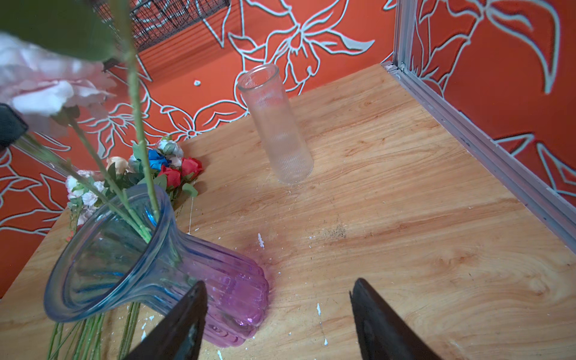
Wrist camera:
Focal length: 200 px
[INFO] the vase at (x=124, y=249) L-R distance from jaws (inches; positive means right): -5.7
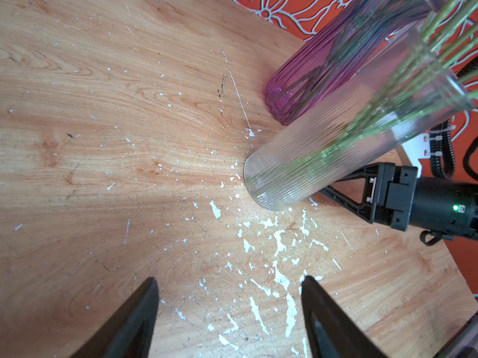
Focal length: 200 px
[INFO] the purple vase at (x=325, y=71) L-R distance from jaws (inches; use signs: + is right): 5.7
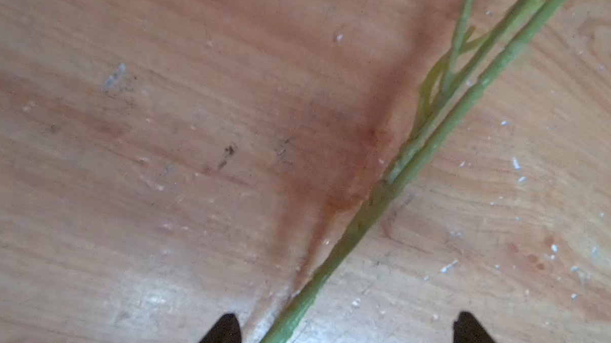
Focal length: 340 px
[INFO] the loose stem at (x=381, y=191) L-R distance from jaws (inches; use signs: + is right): 0.7
